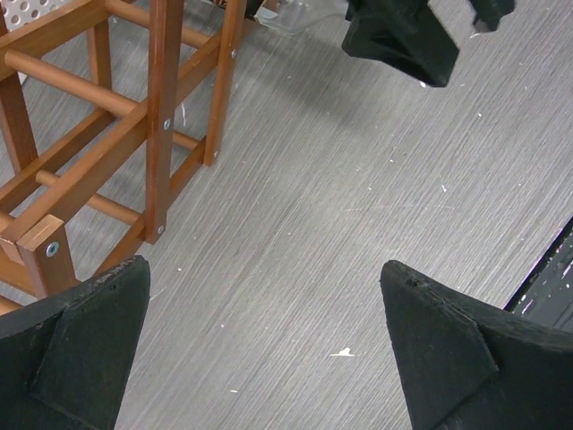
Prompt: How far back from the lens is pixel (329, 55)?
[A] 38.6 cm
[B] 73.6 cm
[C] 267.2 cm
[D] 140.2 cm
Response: [A]

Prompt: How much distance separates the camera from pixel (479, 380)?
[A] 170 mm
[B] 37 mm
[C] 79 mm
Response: [C]

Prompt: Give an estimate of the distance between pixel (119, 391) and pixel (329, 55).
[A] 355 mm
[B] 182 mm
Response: [A]

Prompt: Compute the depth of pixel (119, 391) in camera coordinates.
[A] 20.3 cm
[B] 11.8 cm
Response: [B]

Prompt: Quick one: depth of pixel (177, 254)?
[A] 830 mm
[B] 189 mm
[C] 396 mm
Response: [C]

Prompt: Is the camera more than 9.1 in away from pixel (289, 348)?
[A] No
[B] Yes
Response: [B]

